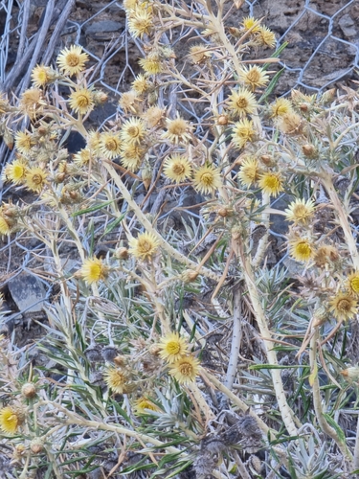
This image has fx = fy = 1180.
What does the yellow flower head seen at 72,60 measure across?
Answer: ~3 cm
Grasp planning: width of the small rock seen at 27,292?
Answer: ~5 cm
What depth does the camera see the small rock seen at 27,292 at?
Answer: ~191 cm
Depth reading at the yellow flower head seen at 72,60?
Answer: ~126 cm
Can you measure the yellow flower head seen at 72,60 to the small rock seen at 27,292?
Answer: ~72 cm
